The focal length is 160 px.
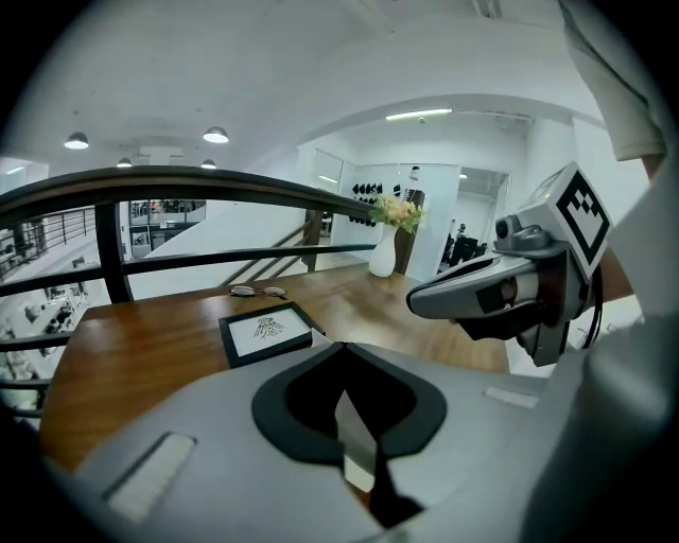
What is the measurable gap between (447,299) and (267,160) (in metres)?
4.507

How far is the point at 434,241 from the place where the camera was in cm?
284.6

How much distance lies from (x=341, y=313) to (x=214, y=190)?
0.436 meters

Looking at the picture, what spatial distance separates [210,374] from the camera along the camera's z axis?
0.468 feet

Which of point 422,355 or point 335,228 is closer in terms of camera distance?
point 422,355

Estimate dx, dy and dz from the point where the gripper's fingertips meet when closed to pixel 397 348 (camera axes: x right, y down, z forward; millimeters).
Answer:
(91, 88, 144)

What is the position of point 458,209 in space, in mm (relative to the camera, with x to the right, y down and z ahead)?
(3219, -1601, 3635)

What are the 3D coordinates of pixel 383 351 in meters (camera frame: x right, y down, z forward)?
(0.027, 0.053, 0.092)

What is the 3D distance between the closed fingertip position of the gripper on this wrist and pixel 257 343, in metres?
0.170

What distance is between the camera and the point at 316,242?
2.339 metres

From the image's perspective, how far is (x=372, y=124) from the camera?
2870 millimetres

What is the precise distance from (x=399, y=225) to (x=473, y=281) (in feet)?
1.636

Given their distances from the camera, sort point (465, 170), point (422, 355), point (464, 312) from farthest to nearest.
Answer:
1. point (465, 170)
2. point (422, 355)
3. point (464, 312)

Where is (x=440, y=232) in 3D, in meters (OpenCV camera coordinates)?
(1.919, -0.677, 2.740)

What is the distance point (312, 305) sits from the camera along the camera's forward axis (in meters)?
0.346

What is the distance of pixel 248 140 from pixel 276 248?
15.491 feet

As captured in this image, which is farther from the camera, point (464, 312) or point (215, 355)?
point (215, 355)

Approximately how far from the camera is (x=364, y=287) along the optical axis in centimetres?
48.5

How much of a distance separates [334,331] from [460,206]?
4.996 meters

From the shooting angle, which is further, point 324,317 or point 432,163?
point 432,163

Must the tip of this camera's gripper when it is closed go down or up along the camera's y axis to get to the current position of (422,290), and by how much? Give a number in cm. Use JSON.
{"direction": "up", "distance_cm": 3.4}

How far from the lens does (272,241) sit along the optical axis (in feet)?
6.705

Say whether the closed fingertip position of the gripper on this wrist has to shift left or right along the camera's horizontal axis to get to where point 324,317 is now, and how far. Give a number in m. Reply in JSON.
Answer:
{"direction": "left", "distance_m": 0.042}

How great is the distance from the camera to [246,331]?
0.220 metres

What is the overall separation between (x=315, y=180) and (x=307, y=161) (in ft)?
1.984

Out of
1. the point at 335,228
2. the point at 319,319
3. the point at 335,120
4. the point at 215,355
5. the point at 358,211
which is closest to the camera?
the point at 215,355

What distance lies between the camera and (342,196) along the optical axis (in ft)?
2.045
